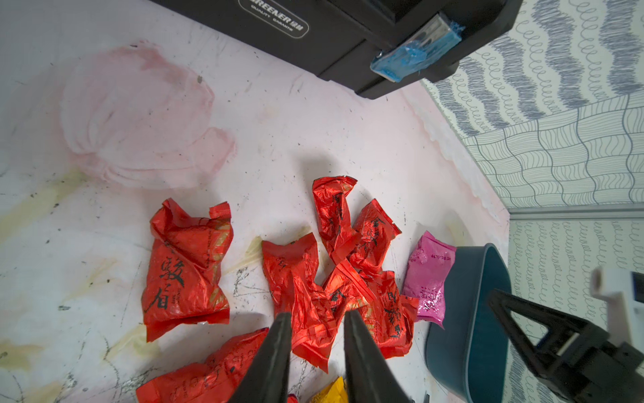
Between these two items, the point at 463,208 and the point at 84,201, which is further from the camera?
the point at 463,208

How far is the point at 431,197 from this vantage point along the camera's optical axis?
0.42 meters

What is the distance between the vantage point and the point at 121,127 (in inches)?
6.43

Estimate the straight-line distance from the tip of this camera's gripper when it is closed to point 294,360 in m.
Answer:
0.17

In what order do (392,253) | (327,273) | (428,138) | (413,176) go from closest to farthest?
(327,273) → (392,253) → (413,176) → (428,138)

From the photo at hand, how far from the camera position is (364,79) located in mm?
282

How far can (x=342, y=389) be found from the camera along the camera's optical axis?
24.0 cm

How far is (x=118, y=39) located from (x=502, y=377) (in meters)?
0.65

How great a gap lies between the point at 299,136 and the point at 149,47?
14.5 cm

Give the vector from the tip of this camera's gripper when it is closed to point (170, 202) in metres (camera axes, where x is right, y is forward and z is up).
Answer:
(-0.103, 0.063, 0.046)

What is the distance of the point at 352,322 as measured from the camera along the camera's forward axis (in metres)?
0.09

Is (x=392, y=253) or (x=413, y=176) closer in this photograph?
(x=392, y=253)

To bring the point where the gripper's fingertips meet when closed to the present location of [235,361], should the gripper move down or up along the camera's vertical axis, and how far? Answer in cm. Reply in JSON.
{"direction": "down", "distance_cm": 6.6}

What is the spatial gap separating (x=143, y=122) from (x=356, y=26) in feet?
0.60

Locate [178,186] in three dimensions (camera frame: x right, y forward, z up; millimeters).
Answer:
(-112, 182, 8)

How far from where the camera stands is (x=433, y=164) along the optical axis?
441 mm

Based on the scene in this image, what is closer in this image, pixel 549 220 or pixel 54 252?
pixel 54 252

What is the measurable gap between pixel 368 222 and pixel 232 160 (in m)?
0.17

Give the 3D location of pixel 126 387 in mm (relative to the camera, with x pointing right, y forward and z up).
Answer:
(-131, 154, -122)

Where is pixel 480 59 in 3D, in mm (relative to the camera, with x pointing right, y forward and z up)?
(293, 406, 231)

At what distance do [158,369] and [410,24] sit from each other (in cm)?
31.7

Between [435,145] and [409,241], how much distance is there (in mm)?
203

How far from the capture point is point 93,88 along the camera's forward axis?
0.512ft

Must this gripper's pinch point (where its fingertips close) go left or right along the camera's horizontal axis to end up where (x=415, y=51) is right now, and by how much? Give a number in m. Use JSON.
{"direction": "right", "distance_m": 0.088}

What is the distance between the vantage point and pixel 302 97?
0.26 meters

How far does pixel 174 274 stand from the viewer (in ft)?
0.49

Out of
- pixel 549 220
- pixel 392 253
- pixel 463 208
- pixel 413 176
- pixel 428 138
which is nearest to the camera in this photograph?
pixel 392 253
